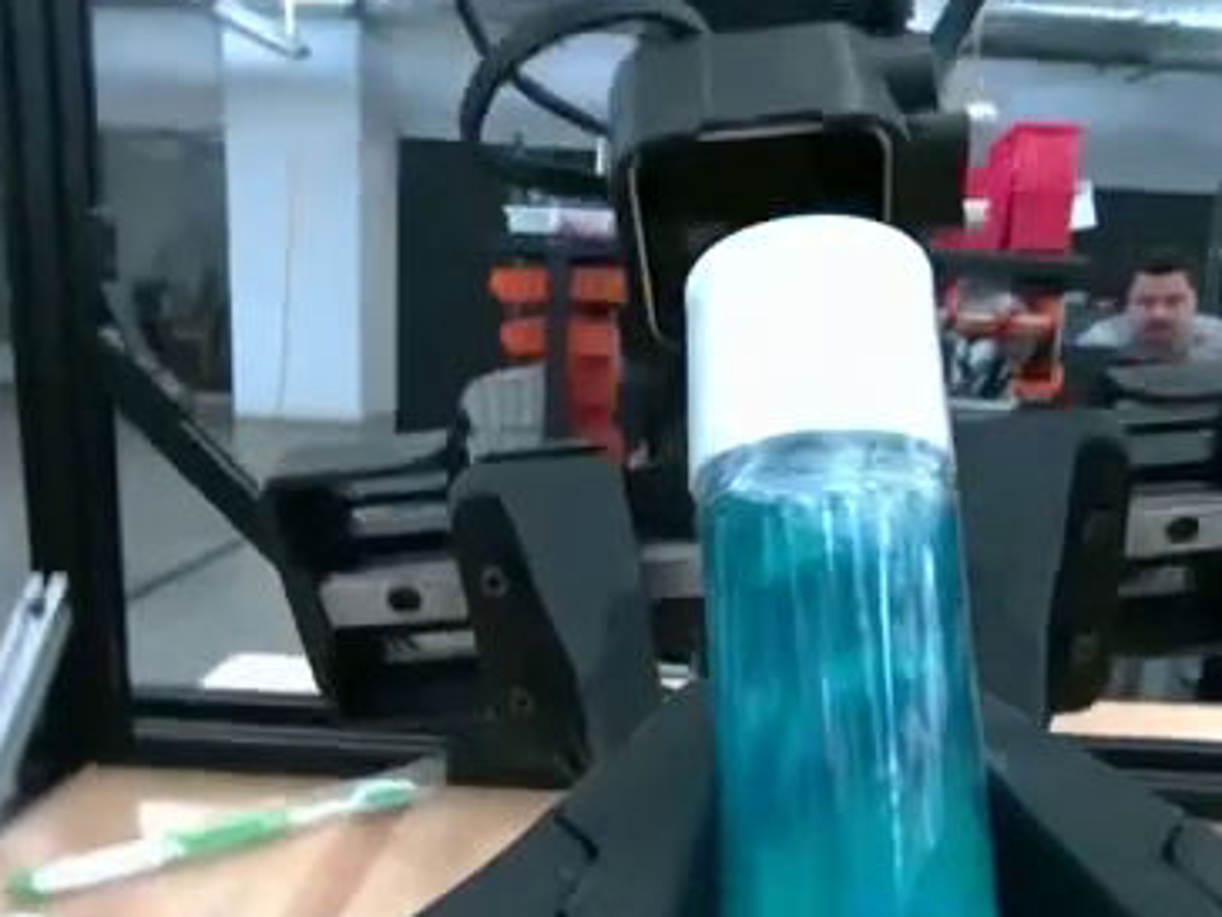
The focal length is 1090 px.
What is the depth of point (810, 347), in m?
0.09
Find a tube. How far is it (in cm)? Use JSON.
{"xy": [861, 898], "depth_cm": 7.4}
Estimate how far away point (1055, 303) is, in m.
2.13
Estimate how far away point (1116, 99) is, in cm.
431.7
